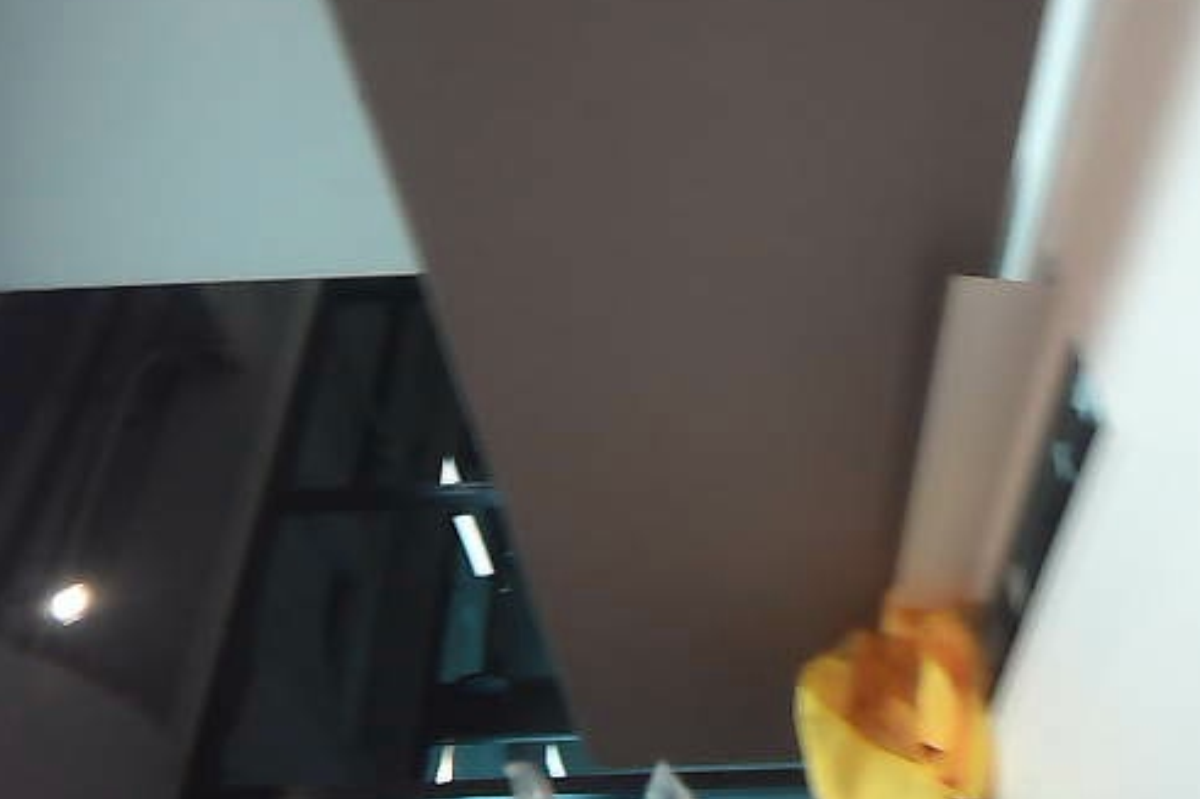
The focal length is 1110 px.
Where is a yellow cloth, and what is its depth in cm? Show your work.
Pixel: (893, 714)
Opposite edges: (807, 769), (990, 759)
Size in pixels = √((990 - 807)² + (769 - 759)²) = 183 px
Physical size ≈ 13.5 cm
Depth = focal length × physical size / size in pixels = 1110 × 13.5 / 183 = 81.9 cm
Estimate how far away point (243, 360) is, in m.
3.703
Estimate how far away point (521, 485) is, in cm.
75.2
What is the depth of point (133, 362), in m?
3.521
